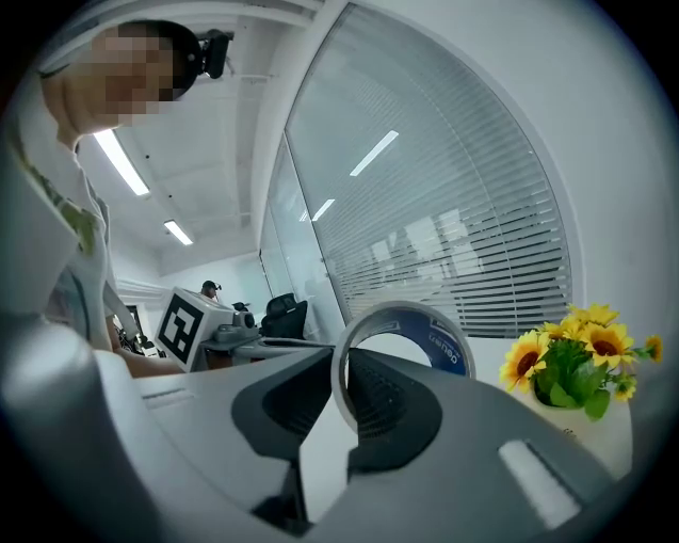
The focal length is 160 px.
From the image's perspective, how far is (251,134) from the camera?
1.92 meters

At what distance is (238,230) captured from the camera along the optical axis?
4463 mm

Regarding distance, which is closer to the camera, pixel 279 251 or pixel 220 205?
pixel 279 251

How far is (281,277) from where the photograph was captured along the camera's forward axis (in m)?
2.50

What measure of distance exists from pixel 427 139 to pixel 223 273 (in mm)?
5196

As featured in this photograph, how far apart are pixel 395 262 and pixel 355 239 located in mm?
249

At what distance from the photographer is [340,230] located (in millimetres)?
853

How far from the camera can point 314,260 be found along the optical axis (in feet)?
3.94

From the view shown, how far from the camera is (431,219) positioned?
1.468 feet

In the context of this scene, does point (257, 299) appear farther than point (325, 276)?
Yes

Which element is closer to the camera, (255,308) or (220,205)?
(220,205)

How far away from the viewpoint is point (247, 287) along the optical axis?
4.29 m

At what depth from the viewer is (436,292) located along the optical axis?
1.643ft

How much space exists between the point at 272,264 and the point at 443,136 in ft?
10.32

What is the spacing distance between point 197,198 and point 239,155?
1408 millimetres

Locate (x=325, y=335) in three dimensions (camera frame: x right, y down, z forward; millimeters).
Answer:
(-138, 639, 1543)

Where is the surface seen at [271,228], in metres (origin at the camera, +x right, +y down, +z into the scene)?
(-1.031, -0.642, 2.281)

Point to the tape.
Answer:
[410, 334]
